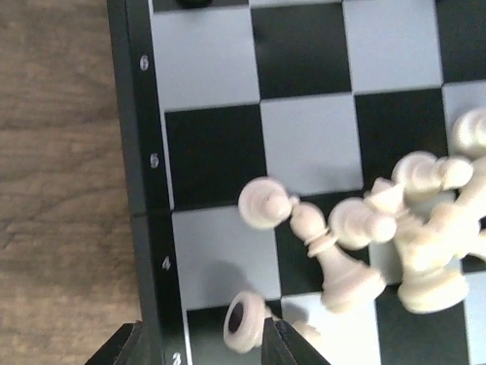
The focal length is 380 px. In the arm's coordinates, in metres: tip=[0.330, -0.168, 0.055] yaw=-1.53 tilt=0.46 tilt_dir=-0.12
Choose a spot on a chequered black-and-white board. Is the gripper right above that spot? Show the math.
Chequered black-and-white board: at (307, 83)
Where the gripper would land: (199, 313)
Gap right in the picture ≈ 0.037 m
Gap up in the picture ≈ 0.076 m
Picture right, in the arm's axes = (cos(yaw), sin(yaw)) = (cos(-1.53), sin(-1.53)) = (0.041, -0.999)
Picture up, in the arm's axes = (-sin(yaw), cos(yaw)) = (0.999, 0.041)
Move = gap right × picture right + gap up × picture up = 0.037 × (0.041, -0.999) + 0.076 × (0.999, 0.041) = (0.077, -0.034) m
New position = tip + move = (0.330, -0.168) + (0.077, -0.034) = (0.407, -0.202) m
Length of the move = √(0.077² + (-0.034)²) = 0.084 m
Lined up (within 0.02 m)? 0.084 ≥ 0.02, so no
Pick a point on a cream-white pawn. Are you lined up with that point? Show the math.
Cream-white pawn: at (352, 284)
Where the gripper would land: (199, 313)
Gap right in the picture ≈ 0.043 m
Gap up in the picture ≈ 0.011 m
Picture right, in the arm's axes = (cos(yaw), sin(yaw)) = (cos(-1.53), sin(-1.53)) = (0.041, -0.999)
Picture up, in the arm's axes = (-sin(yaw), cos(yaw)) = (0.999, 0.041)
Move = gap right × picture right + gap up × picture up = 0.043 × (0.041, -0.999) + 0.011 × (0.999, 0.041) = (0.013, -0.043) m
New position = tip + move = (0.330, -0.168) + (0.013, -0.043) = (0.343, -0.211) m
Length of the move = √(0.013² + (-0.043)²) = 0.045 m
Lined up (within 0.02 m)? 0.045 ≥ 0.02, so no
